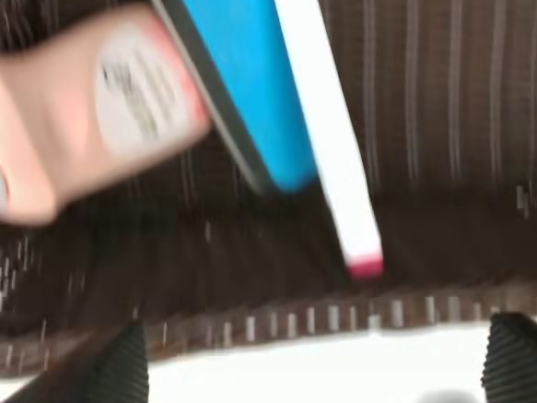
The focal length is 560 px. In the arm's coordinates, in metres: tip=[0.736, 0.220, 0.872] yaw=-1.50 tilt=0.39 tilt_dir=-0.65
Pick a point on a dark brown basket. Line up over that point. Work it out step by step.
Dark brown basket: at (459, 89)
Where the gripper would land: (228, 232)
Offset right in the picture ≈ 0.112 m
Offset up in the picture ≈ 0.064 m
Picture right, in the arm's axes = (cos(yaw), sin(yaw)) = (cos(-1.50), sin(-1.50)) = (0.071, -0.997)
Picture up, in the arm's axes = (-sin(yaw), cos(yaw)) = (0.997, 0.071)
Move = offset right × picture right + offset up × picture up = 0.112 × (0.071, -0.997) + 0.064 × (0.997, 0.071) = (0.072, -0.107) m
New position = tip + move = (0.736, 0.220) + (0.072, -0.107) = (0.808, 0.113) m
Length of the move = √(0.072² + (-0.107)²) = 0.129 m
Lined up before the move (within 0.02 m)? 0.129 ≥ 0.02, so no
